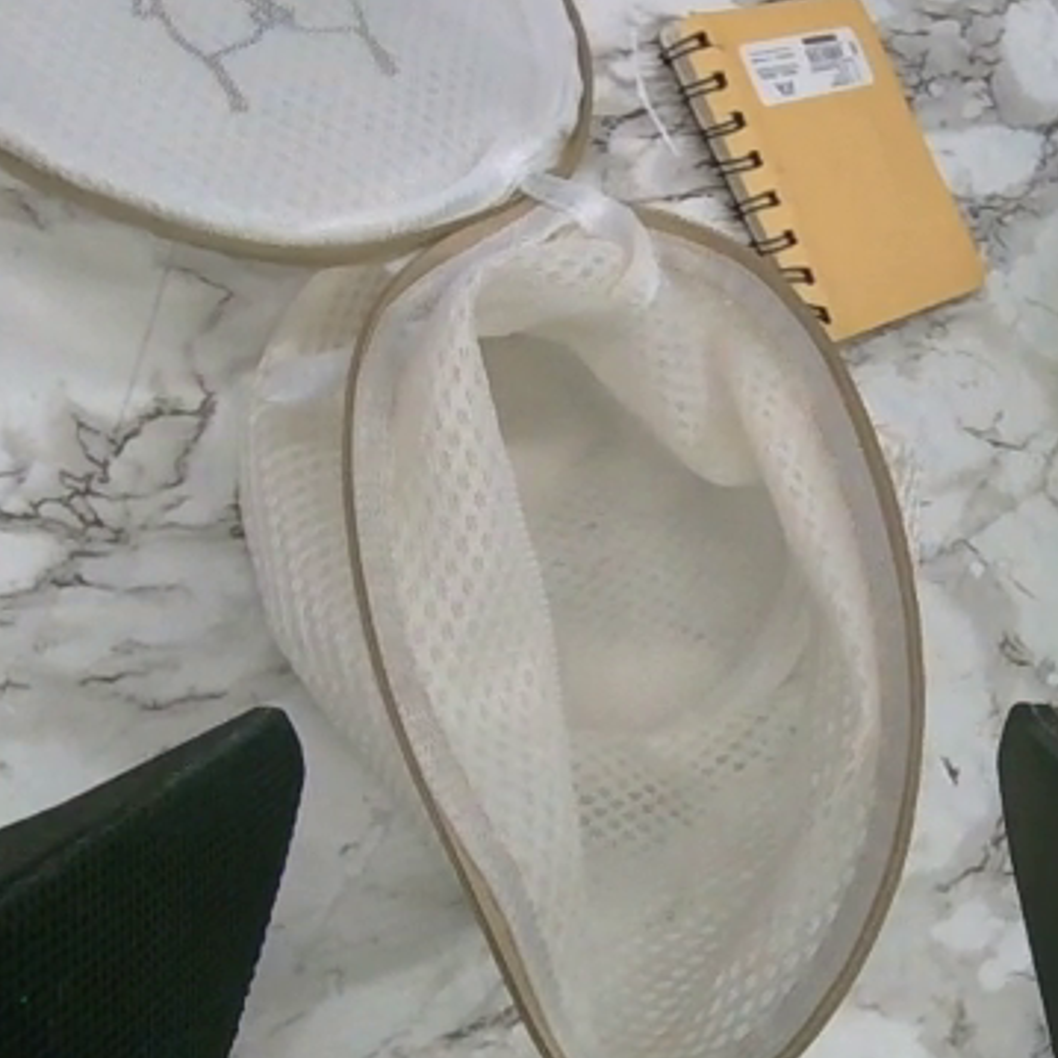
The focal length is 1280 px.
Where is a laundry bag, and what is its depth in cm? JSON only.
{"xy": [582, 540], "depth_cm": 33.6}
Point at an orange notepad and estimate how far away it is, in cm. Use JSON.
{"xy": [779, 63], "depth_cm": 38.8}
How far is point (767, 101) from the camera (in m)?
0.382
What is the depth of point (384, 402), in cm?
24.4
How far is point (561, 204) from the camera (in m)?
0.273
